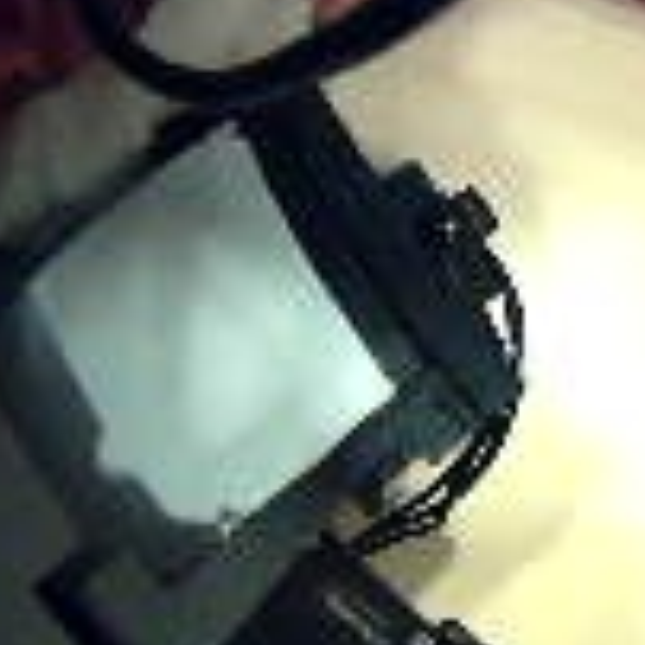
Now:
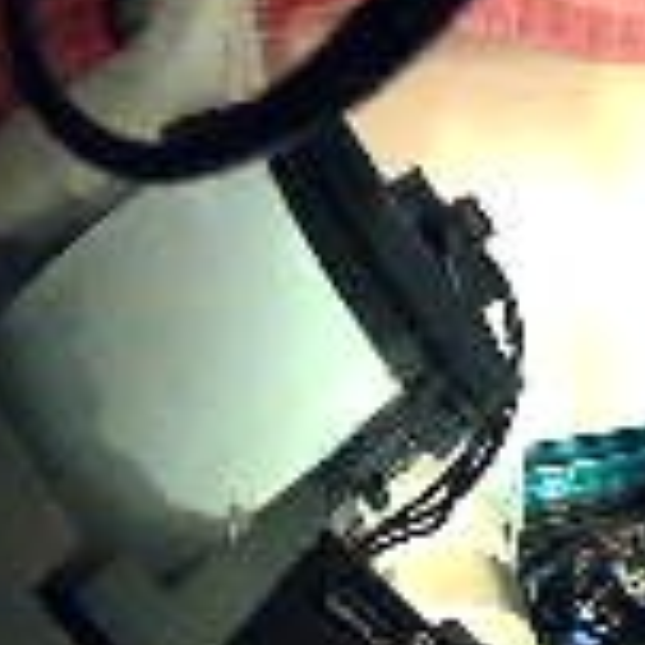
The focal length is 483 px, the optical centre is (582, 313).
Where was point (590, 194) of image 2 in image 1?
out of view
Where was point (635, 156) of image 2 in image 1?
out of view
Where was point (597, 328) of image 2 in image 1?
out of view
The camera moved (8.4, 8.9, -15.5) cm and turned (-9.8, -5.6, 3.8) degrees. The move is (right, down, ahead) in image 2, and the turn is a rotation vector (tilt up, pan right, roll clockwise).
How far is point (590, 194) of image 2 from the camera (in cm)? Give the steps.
In image 1: out of view, so can't triangulate
Estimated depth ≈ 29.3 cm
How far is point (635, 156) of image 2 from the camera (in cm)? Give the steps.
In image 1: out of view, so can't triangulate
Estimated depth ≈ 29.3 cm
